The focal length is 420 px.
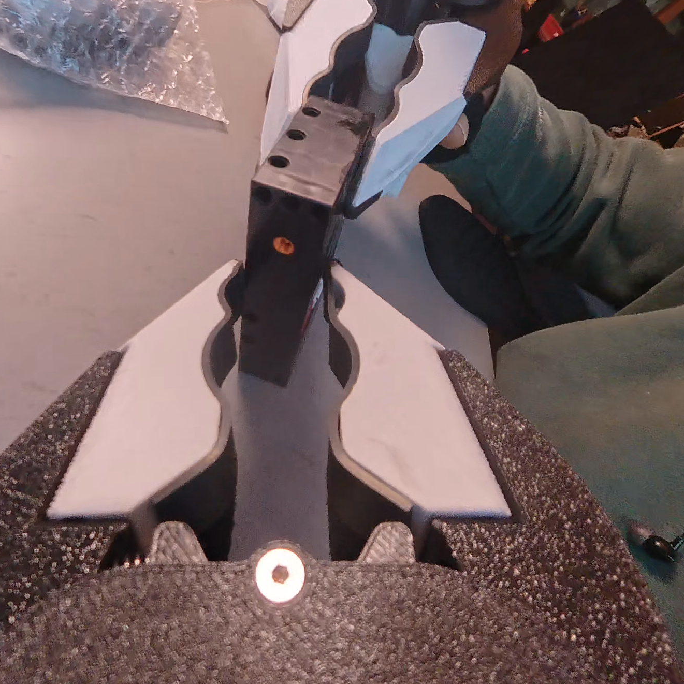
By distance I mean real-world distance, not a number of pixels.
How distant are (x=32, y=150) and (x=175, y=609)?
7.35 inches

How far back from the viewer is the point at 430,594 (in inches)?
2.15

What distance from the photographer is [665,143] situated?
4130mm

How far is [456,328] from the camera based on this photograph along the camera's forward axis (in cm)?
36.7

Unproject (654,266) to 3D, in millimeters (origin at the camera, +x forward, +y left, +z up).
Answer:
(385, -260, 67)

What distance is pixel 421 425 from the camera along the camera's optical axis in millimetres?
81

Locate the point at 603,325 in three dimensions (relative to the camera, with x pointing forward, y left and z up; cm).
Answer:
(34.2, -19.3, 1.5)

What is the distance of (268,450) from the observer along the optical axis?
188mm

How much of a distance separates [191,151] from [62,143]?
70 mm

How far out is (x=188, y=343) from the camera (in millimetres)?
94

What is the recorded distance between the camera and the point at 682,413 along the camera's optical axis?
0.282 meters

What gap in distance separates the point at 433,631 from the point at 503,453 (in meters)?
0.034

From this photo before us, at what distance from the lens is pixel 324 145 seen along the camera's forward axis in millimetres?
121

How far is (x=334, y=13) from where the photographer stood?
6.27 inches

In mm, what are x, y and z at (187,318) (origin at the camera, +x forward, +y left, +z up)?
(102, 40, 6)
